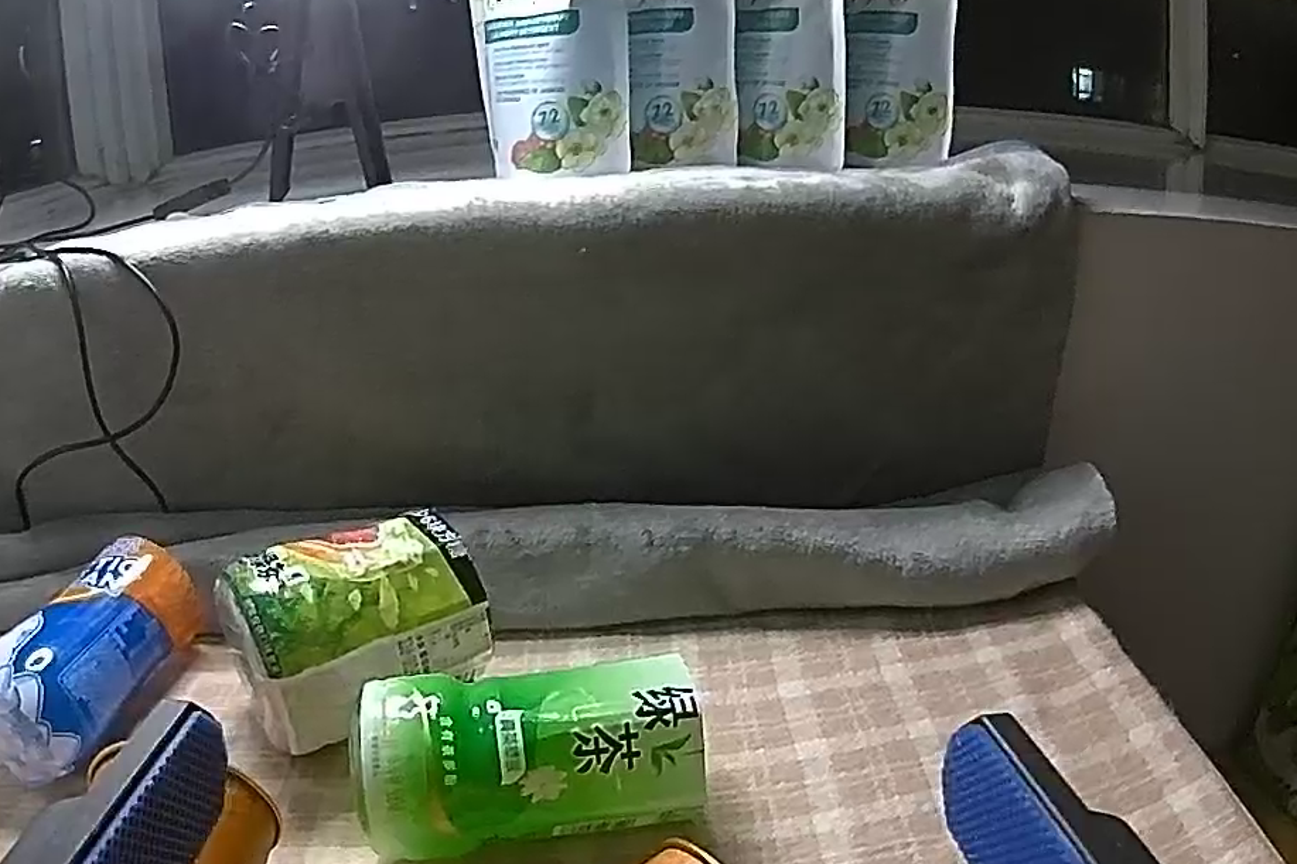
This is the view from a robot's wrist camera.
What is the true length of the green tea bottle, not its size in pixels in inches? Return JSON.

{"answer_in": 4.5}

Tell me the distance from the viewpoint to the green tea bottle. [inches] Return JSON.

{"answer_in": 10.5}

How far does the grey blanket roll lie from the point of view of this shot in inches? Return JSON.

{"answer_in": 15.4}

